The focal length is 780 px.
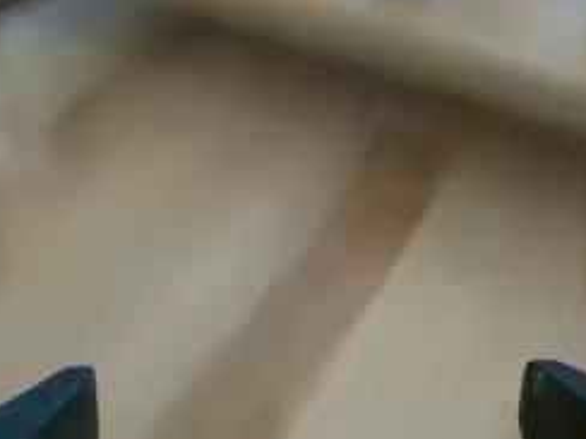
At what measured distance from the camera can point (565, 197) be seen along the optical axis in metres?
0.249

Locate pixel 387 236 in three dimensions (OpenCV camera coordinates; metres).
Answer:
(0.027, 0.005, 0.231)

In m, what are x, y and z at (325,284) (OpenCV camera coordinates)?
(0.009, 0.018, 0.215)

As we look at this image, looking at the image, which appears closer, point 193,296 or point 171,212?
point 193,296

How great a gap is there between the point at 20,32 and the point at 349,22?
0.447 feet

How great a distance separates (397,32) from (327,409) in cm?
11.3

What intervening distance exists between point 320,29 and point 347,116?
1.51 inches

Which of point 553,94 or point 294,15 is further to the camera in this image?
point 294,15

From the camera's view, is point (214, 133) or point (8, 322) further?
point (214, 133)

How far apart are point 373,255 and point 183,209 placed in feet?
0.190

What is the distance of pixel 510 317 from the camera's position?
0.212m

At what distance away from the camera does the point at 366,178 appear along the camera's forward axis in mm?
249

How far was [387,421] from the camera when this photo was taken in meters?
0.185

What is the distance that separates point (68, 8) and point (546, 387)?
266 millimetres

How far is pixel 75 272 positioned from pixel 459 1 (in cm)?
14.4

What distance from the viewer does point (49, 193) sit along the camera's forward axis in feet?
0.766

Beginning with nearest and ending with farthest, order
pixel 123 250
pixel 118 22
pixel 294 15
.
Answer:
1. pixel 123 250
2. pixel 294 15
3. pixel 118 22

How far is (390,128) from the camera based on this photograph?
269mm

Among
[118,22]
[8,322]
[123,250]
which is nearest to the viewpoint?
[8,322]

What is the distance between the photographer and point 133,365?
19.1 centimetres

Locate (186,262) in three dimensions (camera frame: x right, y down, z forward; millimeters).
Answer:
(-30, 12, 217)

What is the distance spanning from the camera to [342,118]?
0.271 m

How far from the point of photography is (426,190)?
0.247 metres
